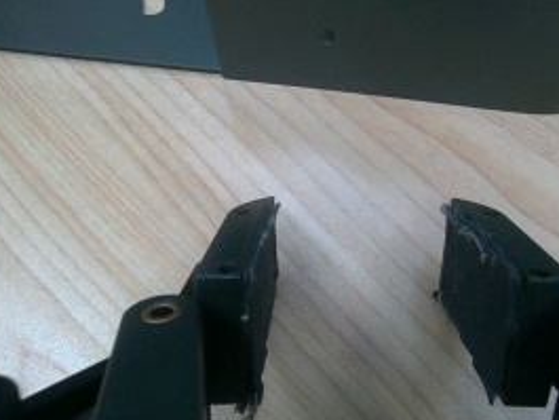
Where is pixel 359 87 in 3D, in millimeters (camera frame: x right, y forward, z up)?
(24, 137, 37)

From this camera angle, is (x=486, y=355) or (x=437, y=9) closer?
(x=486, y=355)

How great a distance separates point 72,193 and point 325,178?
68 millimetres

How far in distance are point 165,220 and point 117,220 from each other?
0.013 meters

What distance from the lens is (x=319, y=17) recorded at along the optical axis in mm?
118

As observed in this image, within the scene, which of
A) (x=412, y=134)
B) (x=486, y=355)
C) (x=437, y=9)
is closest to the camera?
(x=486, y=355)

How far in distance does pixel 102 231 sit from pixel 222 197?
0.104 ft

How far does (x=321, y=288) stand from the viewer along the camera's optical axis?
4.30 inches

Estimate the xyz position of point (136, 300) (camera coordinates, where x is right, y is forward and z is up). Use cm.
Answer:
(-3.4, 11.1, -2.2)

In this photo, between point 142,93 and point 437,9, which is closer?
point 437,9

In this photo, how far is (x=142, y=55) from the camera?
0.150m

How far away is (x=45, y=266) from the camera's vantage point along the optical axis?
0.386 ft

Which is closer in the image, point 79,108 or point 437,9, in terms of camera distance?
point 437,9

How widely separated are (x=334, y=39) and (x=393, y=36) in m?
0.016

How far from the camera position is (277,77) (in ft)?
0.458

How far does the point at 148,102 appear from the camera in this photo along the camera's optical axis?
0.143m

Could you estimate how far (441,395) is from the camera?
95mm

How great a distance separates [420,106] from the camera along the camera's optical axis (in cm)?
13.5

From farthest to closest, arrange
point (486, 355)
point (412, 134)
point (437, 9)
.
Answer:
1. point (412, 134)
2. point (437, 9)
3. point (486, 355)

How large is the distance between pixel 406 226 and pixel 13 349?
0.317 feet

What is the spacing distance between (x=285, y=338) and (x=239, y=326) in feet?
0.141

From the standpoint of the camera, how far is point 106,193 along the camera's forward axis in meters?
0.127

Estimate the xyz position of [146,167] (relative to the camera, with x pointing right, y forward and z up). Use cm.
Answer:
(-3.6, 13.0, 1.2)
